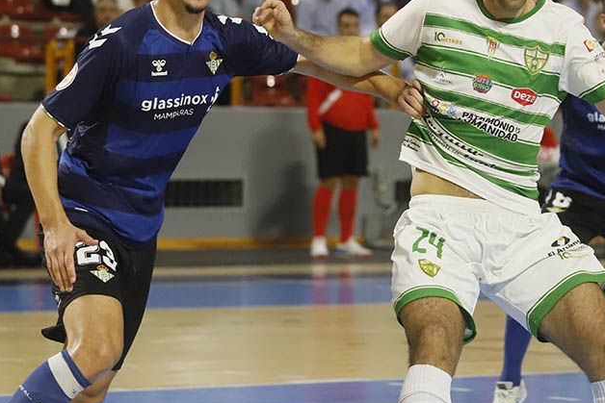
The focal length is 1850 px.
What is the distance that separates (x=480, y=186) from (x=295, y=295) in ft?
32.5

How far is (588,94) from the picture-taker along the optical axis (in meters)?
6.88

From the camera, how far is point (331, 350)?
12.8 meters

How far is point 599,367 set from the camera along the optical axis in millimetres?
6565

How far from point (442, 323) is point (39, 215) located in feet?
4.96

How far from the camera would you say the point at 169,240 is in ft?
72.2

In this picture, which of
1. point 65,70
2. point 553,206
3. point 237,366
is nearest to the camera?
point 553,206

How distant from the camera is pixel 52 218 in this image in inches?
263

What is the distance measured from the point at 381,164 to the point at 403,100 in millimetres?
15800

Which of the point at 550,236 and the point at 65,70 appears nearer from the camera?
the point at 550,236

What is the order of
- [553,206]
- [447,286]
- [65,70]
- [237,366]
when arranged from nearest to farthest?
[447,286] < [553,206] < [237,366] < [65,70]

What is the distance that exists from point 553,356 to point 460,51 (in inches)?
247

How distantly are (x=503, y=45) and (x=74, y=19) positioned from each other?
614 inches

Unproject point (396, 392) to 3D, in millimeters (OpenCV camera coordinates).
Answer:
(545, 1113, 10753)

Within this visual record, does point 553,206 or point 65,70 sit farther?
point 65,70

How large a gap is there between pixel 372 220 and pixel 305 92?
1.81 meters

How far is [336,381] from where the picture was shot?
1124 cm

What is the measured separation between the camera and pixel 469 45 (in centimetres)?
686

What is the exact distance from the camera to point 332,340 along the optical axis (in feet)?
43.7

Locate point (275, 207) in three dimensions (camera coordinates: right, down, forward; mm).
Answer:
(-330, 70, 22396)

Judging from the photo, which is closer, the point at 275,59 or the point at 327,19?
the point at 275,59

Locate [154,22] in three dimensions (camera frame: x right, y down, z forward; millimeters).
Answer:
(-563, -683, 7117)

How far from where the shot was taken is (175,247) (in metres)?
22.0
